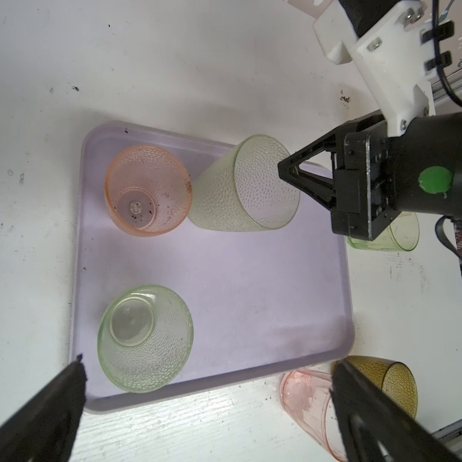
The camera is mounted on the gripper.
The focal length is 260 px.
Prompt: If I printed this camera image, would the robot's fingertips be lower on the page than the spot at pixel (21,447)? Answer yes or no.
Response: no

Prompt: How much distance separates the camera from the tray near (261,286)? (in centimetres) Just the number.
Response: 34.3

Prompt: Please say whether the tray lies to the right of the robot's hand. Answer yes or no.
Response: yes

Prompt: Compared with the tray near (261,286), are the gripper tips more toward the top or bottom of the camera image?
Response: bottom

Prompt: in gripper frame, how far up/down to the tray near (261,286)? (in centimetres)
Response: down 13.3

